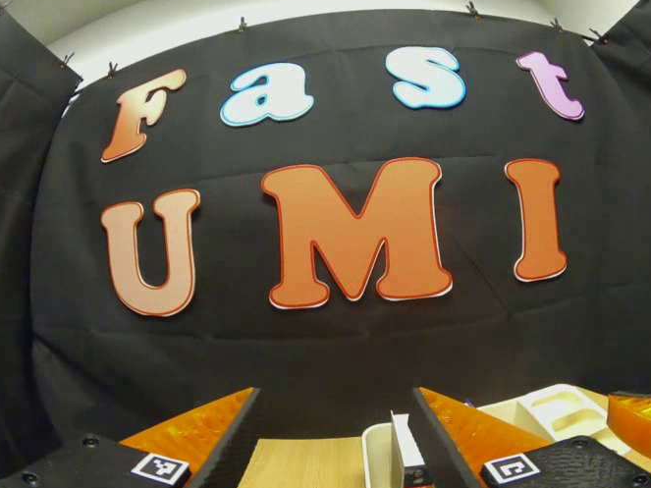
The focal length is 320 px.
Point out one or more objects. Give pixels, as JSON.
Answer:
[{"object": "white bookshelf rack", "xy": [374, 470]}]

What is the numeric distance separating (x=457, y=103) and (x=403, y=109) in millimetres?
138

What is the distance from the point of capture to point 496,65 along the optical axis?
63.1 cm

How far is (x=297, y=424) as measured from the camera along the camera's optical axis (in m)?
0.625

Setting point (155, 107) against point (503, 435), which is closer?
point (503, 435)

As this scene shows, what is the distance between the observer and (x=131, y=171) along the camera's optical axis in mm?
689

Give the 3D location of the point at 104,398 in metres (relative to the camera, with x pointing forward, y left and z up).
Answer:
(0.648, 0.658, -0.510)

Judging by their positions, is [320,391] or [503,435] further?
[320,391]

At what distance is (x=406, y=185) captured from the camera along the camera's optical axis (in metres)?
0.626

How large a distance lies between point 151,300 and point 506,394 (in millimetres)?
895

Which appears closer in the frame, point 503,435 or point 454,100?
point 503,435

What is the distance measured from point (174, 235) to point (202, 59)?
580 mm

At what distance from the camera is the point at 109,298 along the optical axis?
669 mm

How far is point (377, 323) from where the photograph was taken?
61.6 centimetres

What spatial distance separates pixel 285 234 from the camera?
63.5 cm

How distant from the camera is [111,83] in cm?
72.3

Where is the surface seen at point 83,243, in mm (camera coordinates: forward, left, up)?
(687, 674, 7)

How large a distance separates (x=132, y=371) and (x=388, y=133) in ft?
3.038
